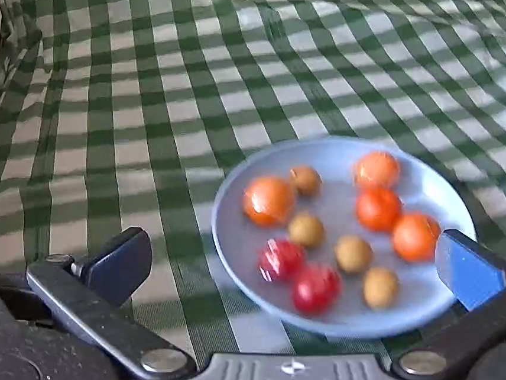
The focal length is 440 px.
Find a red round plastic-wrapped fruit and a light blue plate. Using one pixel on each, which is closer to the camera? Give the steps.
Red round plastic-wrapped fruit: at (316, 286), depth ≈ 26.4 cm
Light blue plate: at (421, 190), depth ≈ 36.0 cm
Depths: 26.4 < 36.0
Closer to the camera: red round plastic-wrapped fruit
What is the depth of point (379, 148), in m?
0.385
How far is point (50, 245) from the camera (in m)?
0.291
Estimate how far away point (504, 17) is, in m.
0.719
